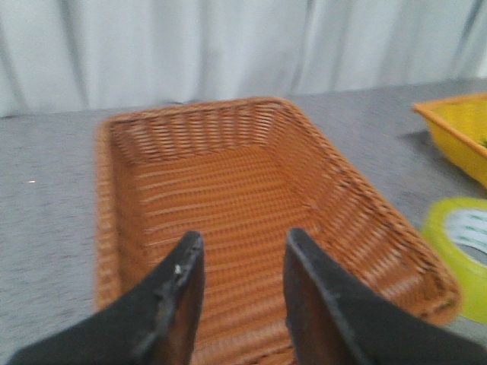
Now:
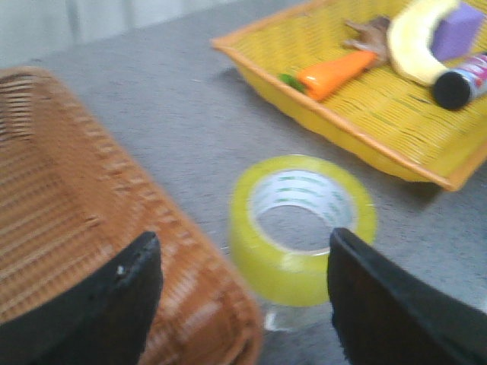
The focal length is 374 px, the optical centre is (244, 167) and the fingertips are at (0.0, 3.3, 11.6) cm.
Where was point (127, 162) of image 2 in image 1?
[349, 167]
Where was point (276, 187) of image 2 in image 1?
[463, 223]
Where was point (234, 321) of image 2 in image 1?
[438, 286]
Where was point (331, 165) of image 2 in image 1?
out of view
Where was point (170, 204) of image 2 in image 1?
[384, 200]
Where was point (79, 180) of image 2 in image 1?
[302, 177]
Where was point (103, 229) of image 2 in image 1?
[314, 214]
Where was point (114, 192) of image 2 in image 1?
[335, 186]
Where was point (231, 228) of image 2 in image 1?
[429, 236]
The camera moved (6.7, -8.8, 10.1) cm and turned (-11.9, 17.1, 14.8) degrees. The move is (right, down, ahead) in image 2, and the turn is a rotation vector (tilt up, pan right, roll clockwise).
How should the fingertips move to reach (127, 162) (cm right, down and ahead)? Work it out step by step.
In image 1: (349, 167)
Lens distortion: small
Corrected for the turn = (349, 167) rotated by (11.9, -17.1, -14.8) degrees = (223, 77)
Disparity in x = 223 - 127 = 96 px
Pixels from centre = 223 - 244 = -21 px
Depth = (focal length * move right - pixels from centre * move ahead) / disparity = (374 * 6.7 - (-21) * 10.1) / 96 = (2505.8 - (-212.1)) / 96 = 2717.9 / 96 = 28.3 cm
Right of the camera = (x - centre x) * depth / focal length = (127 - 244) * 28.3 / 374 = -8.9 cm
Down from the camera = (y - centre y) * depth / focal length = (162 - 167) * 28.3 / 374 = -0.4 cm
From the fingertips = (right, down, depth) - fingertips = (-8.9, -0.4, 28.3) - (0.0, 3.3, 11.6) = (-8.9, -3.7, 16.7) cm
Would the fingertips close on that exact spot? no
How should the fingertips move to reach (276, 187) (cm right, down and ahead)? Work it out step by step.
In image 1: (463, 223)
Lens distortion: small
Corrected for the turn = (463, 223) rotated by (11.9, -17.1, -14.8) degrees = (330, 105)
Disparity in y = 105 - 187 = -82 px
Pixels from centre = 105 - 167 = -62 px
Depth = (focal length * move down - pixels from centre * move ahead) / disparity = (374 * (-8.8) - (-62) * 10.1) / (-82) = (-3291.2 - (-626.2)) / (-82) = -2665 / (-82) = 32.5 cm
Right of the camera = (x - centre x) * depth / focal length = (276 - 244) * 32.5 / 374 = 2.8 cm
Down from the camera = (y - centre y) * depth / focal length = (187 - 167) * 32.5 / 374 = 1.7 cm
From the fingertips = (right, down, depth) - fingertips = (2.8, 1.7, 32.5) - (0.0, 3.3, 11.6) = (2.8, -1.6, 20.9) cm
Would the fingertips close on that exact spot? no
